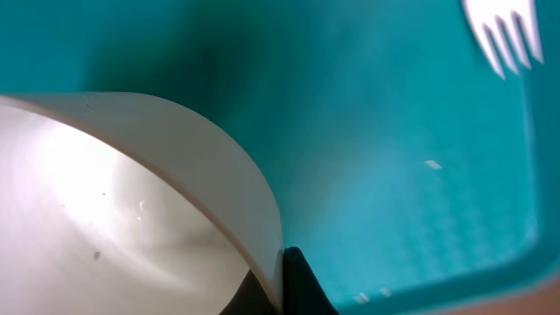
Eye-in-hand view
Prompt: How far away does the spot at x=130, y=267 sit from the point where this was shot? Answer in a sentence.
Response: The camera sees the spot at x=130, y=267 at a depth of 0.124 m.

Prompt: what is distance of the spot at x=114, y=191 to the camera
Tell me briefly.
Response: The spot at x=114, y=191 is at a depth of 0.120 m.

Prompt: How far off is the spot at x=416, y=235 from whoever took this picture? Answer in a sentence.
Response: From the viewpoint of this photo, the spot at x=416, y=235 is 0.199 m away.

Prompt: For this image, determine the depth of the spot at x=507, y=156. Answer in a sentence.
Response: The z-distance from the camera to the spot at x=507, y=156 is 0.165 m.

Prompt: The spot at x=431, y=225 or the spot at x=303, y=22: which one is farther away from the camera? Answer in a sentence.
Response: Of the spot at x=431, y=225 and the spot at x=303, y=22, the more remote from the camera is the spot at x=431, y=225.

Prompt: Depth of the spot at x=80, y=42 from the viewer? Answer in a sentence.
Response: Looking through the camera, the spot at x=80, y=42 is about 0.141 m away.

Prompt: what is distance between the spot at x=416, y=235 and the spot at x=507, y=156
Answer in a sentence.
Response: The distance separating the spot at x=416, y=235 and the spot at x=507, y=156 is roughly 0.076 m.

